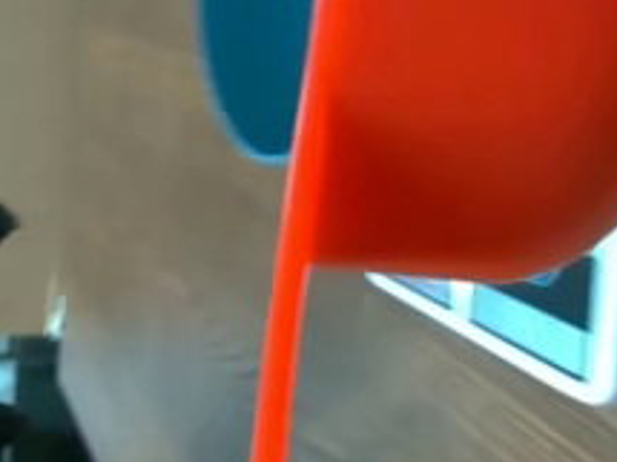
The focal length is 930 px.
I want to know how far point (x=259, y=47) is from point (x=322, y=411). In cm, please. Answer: Approximately 21.2 cm.
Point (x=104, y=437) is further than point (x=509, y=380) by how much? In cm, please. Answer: Approximately 57.4 cm.
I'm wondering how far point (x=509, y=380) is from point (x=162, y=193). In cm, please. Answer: Approximately 46.0 cm.
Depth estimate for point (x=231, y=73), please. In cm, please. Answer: Approximately 33.9 cm.
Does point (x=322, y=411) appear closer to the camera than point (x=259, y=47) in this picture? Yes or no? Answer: No.
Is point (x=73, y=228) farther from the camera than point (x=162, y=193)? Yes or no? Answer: Yes.
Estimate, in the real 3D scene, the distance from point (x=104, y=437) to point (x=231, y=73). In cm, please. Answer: Approximately 66.0 cm.
